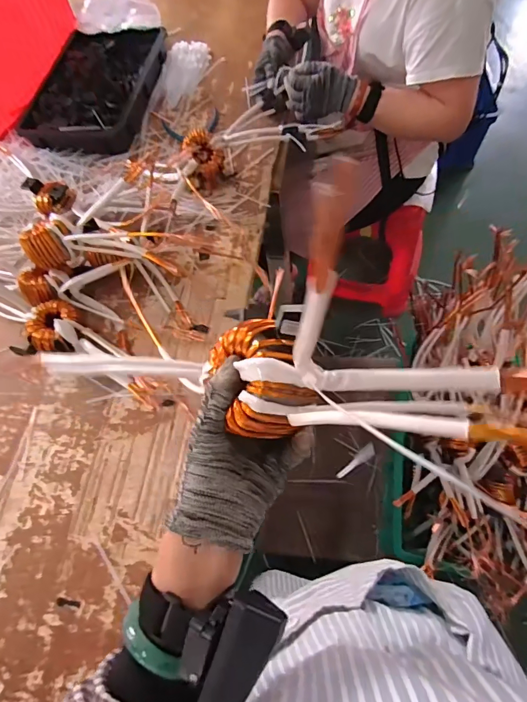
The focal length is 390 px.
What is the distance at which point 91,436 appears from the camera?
1.970ft

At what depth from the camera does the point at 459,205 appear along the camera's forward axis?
1657mm

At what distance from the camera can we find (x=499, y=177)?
2051 millimetres

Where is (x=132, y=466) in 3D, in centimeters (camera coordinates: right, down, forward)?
(-19.3, 17.1, 57.8)

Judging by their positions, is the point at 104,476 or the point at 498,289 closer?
the point at 104,476

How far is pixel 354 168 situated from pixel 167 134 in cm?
44.6

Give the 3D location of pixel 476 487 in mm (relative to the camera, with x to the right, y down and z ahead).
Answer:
(453, 290, 829)

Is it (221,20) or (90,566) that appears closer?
(90,566)

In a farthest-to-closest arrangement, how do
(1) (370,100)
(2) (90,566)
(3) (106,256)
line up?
(1) (370,100)
(3) (106,256)
(2) (90,566)

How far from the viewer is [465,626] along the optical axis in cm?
34.9

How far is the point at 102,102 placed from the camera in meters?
0.847

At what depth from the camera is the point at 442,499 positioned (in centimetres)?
83.3

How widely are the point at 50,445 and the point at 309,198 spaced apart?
2.663ft

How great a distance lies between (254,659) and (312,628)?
0.505 ft

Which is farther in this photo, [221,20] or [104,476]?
[221,20]

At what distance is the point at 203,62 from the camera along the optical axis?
0.956 metres

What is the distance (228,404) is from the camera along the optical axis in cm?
26.4

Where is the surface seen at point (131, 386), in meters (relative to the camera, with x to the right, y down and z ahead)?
(-0.206, 0.056, 0.607)

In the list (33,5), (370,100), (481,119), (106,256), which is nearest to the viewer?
(106,256)

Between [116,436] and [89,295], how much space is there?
262mm

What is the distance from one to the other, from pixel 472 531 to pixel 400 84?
0.895m

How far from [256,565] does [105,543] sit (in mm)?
740

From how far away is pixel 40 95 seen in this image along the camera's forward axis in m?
0.868
